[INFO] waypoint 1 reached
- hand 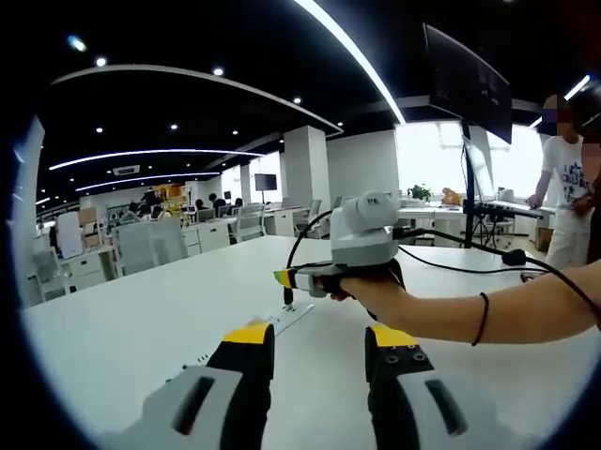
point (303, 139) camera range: 3.93 m
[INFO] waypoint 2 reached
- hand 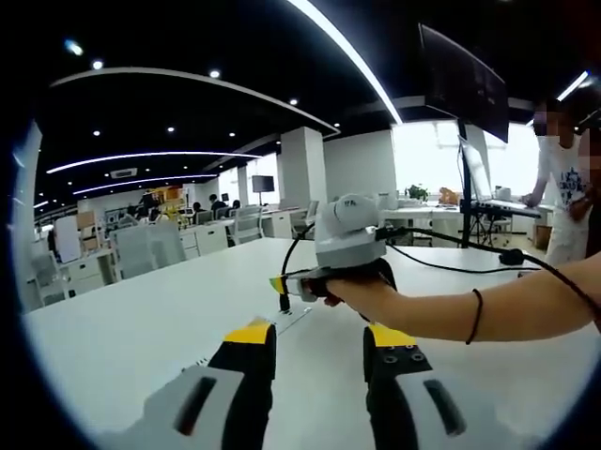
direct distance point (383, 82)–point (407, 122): 1.57 m
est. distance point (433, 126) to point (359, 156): 2.09 m
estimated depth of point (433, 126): 3.41 m
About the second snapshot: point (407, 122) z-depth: 3.73 m
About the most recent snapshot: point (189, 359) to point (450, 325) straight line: 0.32 m
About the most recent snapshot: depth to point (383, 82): 2.49 m
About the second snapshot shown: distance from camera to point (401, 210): 2.06 m
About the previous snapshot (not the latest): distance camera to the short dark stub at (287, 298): 0.31 m
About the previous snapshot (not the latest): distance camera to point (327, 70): 2.29 m
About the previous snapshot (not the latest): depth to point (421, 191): 2.76 m
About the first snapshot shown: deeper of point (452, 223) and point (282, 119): point (282, 119)
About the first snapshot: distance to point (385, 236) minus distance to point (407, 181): -3.97 m
